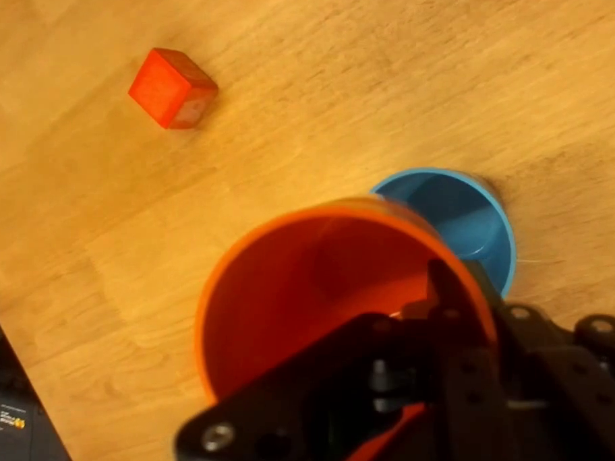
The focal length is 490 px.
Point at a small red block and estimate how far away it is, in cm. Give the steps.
Pixel: (174, 90)
Endpoints: (148, 113), (195, 64)
Span in the image = √((195 - 148)² + (113 - 64)²) = 68 px
Physical span ≈ 4.4 cm
Distance from the camera = focal length · physical span / span in the image = 490 · 4.4 / 68 = 31.7 cm
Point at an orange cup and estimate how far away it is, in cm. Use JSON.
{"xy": [327, 265], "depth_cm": 20.1}
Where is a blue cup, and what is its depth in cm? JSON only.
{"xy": [453, 200], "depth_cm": 28.1}
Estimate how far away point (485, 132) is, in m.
0.28
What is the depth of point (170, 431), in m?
0.42
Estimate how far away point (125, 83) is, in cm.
35.4
